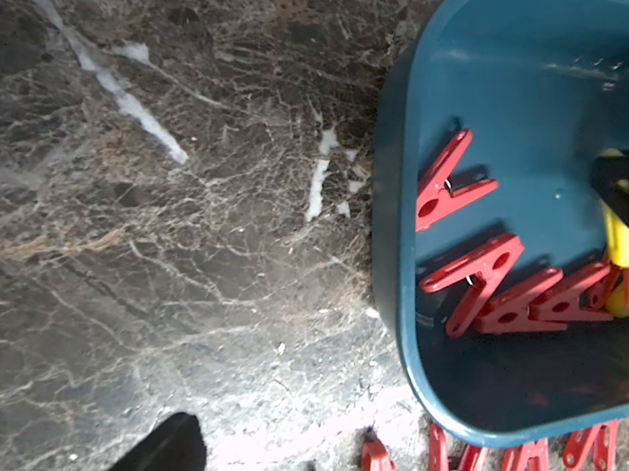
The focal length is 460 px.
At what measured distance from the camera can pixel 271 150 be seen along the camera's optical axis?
200 mm

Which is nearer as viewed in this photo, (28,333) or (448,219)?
(28,333)

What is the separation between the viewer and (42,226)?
18.9 centimetres

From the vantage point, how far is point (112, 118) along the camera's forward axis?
0.187 metres

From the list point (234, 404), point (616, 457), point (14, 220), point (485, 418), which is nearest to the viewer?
point (485, 418)

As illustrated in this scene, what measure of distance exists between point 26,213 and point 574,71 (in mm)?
252

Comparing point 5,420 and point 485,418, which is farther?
point 5,420

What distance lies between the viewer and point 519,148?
221mm

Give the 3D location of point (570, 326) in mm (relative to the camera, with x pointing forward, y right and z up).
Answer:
(229, 136, -46)

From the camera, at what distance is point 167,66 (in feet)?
0.616

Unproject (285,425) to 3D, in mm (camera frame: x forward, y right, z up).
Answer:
(219, -9, -75)

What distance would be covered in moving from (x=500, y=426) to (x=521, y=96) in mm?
148

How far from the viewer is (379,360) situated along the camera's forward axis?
224 millimetres

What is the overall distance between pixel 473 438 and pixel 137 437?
0.128 meters

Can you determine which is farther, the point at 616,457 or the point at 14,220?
the point at 616,457

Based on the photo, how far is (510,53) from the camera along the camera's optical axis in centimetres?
20.9

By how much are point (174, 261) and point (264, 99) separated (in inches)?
2.73

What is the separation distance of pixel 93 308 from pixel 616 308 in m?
0.250

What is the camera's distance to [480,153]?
217 millimetres

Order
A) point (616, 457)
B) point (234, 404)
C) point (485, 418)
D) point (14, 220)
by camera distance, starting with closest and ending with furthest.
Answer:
1. point (485, 418)
2. point (14, 220)
3. point (234, 404)
4. point (616, 457)

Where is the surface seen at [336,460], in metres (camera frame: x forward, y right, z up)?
(0.226, 0.014, -0.094)

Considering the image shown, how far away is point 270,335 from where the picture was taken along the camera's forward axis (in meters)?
0.211
